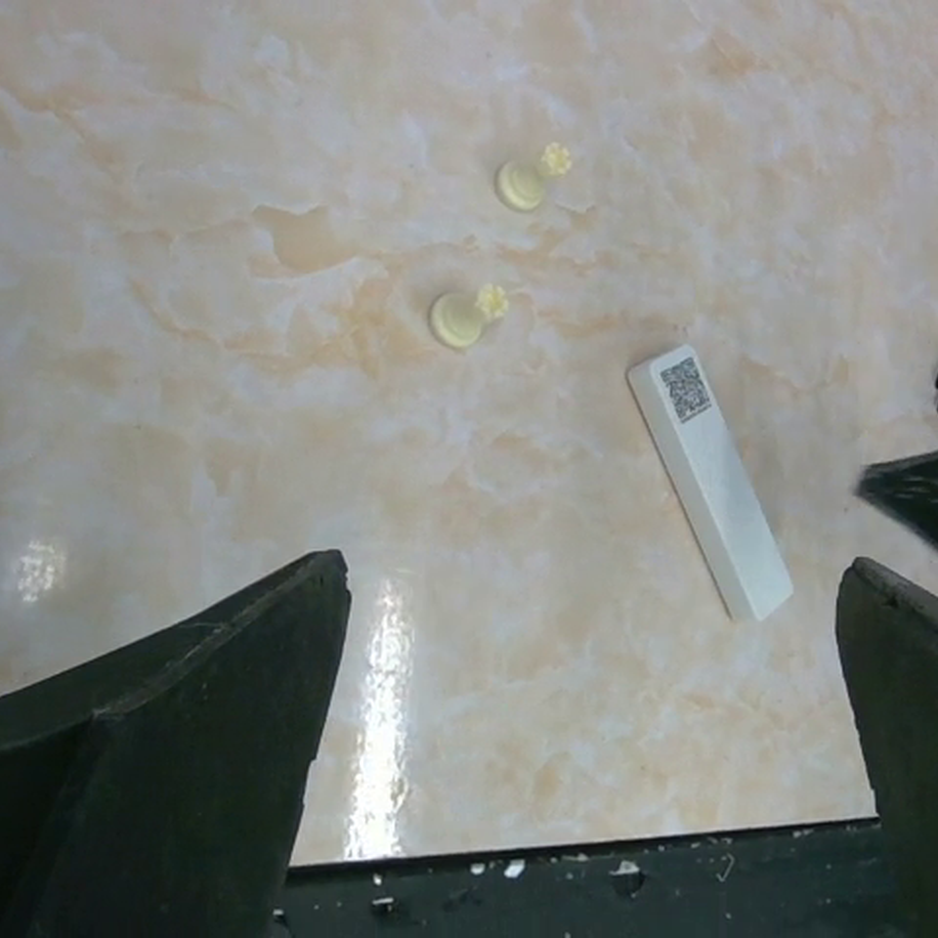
For the QR code, what's the left/right correction for the gripper?
Answer:
Right 5.4 centimeters
What's the approach distance from the fingertips to the QR code?
Answer:
23.6 centimeters
